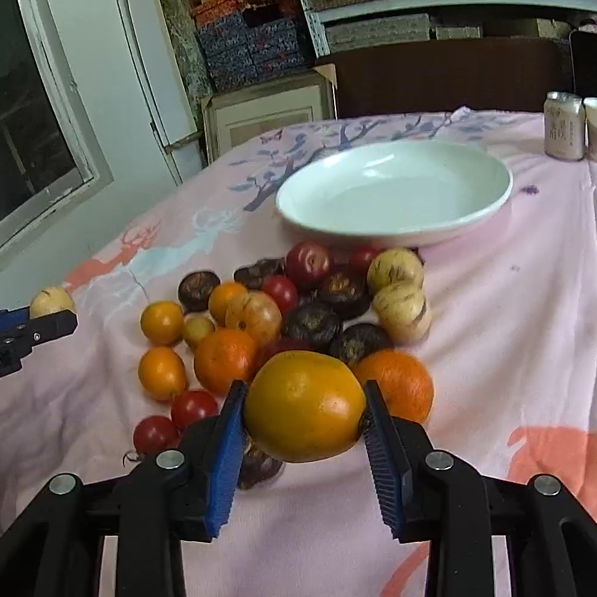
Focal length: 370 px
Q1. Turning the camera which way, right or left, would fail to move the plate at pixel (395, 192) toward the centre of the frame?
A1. left

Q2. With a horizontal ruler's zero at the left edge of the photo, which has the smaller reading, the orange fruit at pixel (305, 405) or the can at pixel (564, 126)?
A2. the orange fruit

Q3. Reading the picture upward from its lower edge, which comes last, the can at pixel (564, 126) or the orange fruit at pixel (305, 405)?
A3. the can

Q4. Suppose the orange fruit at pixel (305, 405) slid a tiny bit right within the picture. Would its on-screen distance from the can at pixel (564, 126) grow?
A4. no

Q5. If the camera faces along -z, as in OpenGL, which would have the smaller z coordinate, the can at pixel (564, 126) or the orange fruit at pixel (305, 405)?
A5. the can

